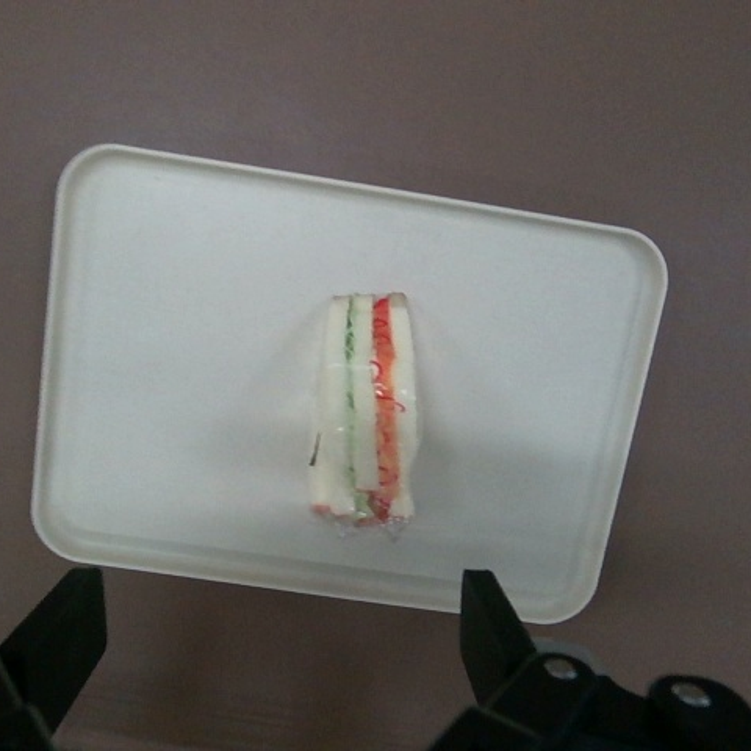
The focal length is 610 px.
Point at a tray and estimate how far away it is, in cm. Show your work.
Position in the image: (171, 327)
Edge pixels: (44, 345), (631, 438)
Apparent size = √((631 − 44)² + (438 − 345)²) = 594 px
Real size ≈ 38.4 cm
Depth = focal length × real size ÷ apparent size = 610 × 38.4 ÷ 594 = 39.4 cm
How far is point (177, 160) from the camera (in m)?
0.367
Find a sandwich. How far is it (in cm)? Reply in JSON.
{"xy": [363, 409], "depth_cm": 32.9}
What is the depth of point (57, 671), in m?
0.123
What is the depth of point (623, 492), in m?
0.406
